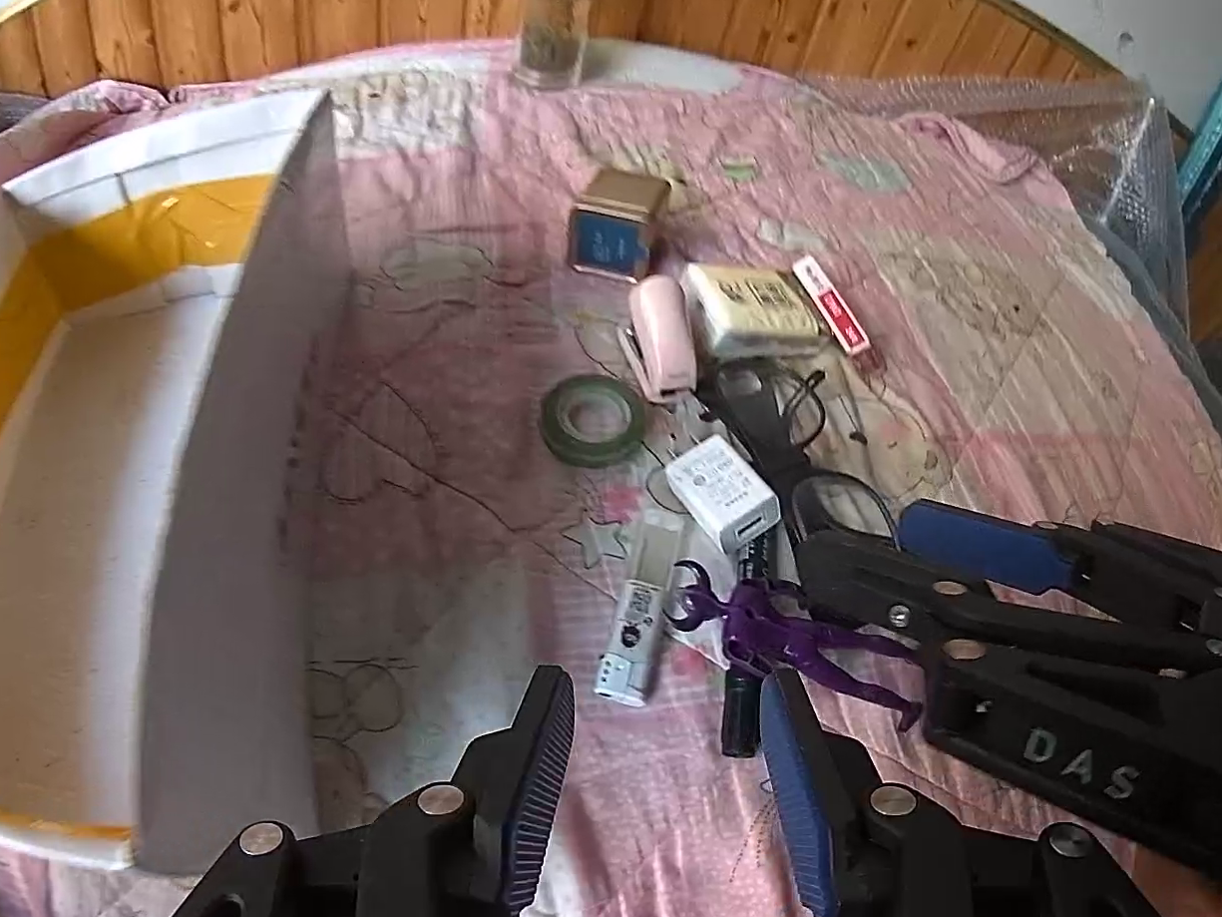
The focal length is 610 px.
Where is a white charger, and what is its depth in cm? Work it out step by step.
Pixel: (721, 493)
Opposite edges: (688, 450), (759, 537)
Size in pixels = sqrt((759 - 688)**2 + (537 - 450)**2) = 112 px
Real size ~ 4.8 cm
Distance = focal length * real size / size in pixels = 610 * 4.8 / 112 = 26.1 cm
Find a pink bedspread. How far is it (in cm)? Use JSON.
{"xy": [1014, 328], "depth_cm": 41.6}
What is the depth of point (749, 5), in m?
0.471
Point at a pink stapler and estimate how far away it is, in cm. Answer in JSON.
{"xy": [662, 334], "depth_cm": 27.8}
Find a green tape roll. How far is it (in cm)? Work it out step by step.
Pixel: (594, 421)
Opposite edges: (540, 421), (645, 421)
Size in pixels = 645 - 540 = 105 px
Real size ~ 5.0 cm
Distance = focal length * real size / size in pixels = 610 * 5.0 / 105 = 29.0 cm
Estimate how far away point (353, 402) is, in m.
0.262
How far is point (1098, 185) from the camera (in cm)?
62.3
